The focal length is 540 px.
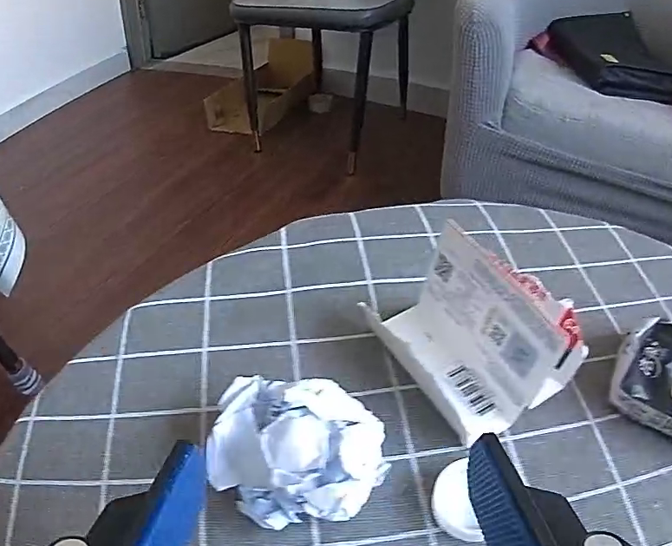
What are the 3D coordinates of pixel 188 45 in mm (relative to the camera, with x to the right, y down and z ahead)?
(-709, -1109, 2353)

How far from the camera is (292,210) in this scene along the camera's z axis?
4.111 feet

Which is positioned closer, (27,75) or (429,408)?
(429,408)

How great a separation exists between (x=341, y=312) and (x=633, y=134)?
831 mm

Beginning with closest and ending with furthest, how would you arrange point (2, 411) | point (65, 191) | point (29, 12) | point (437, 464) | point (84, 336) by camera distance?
point (437, 464) < point (2, 411) < point (84, 336) < point (65, 191) < point (29, 12)

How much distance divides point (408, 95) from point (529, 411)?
1575 millimetres

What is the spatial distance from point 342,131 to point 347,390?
1435 mm

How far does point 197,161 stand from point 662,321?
1392 millimetres

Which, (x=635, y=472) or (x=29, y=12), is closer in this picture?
(x=635, y=472)

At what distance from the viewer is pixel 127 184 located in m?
1.38

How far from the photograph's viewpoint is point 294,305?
0.26 meters

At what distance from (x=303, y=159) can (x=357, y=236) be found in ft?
3.89

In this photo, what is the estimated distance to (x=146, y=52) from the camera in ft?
7.13

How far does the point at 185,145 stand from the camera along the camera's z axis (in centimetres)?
153.2

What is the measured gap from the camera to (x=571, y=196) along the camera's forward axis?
3.096 feet

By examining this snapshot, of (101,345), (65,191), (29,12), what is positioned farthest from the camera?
(29,12)

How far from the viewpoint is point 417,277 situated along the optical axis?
0.27 m

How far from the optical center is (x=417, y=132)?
1.56m

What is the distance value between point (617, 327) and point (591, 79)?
913 millimetres

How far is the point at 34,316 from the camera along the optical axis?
99.0cm

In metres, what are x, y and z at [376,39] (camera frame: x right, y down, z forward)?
(0.130, -0.749, 1.591)

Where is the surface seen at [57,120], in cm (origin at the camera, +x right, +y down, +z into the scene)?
(-106.2, -59.9, 178.7)

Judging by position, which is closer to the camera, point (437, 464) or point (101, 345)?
point (437, 464)
